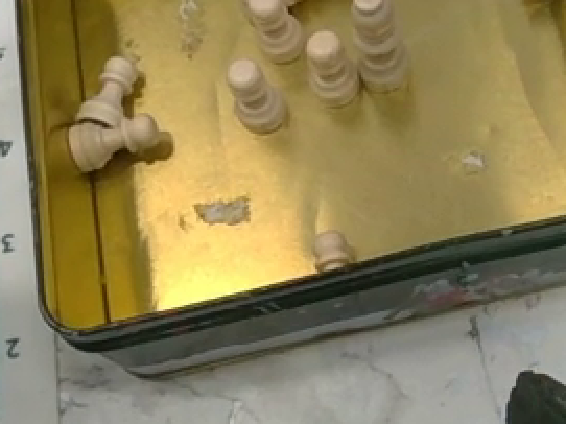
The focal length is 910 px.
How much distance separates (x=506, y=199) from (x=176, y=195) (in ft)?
0.347

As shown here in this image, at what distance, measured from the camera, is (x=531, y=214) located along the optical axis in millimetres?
273

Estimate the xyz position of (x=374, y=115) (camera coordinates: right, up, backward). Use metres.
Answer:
(0.029, 0.030, -0.296)

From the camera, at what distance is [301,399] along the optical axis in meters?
0.271

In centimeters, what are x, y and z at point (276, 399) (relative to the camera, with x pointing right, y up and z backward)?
(-0.2, -5.7, -27.3)

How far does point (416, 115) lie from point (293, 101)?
1.62 inches

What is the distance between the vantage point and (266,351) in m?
0.279

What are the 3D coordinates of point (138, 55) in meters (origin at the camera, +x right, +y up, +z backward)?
(-0.051, 0.055, -0.324)

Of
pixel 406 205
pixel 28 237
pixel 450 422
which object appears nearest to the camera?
pixel 450 422

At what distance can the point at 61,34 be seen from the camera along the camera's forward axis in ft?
1.003

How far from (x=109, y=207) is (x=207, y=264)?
4.1 cm

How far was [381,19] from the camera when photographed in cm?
26.6

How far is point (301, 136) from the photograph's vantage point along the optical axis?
0.299 m

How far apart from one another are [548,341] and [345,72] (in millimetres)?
104

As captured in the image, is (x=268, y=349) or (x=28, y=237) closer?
(x=268, y=349)

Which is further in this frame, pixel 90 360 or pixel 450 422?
pixel 90 360

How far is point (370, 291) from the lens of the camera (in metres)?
0.238

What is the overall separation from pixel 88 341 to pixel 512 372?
121mm

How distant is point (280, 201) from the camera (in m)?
0.293

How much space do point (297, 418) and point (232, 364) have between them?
0.089 ft

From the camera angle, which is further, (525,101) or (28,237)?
(28,237)

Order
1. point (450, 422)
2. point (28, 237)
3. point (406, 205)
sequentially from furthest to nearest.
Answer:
point (28, 237)
point (406, 205)
point (450, 422)

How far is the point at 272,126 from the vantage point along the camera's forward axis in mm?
300
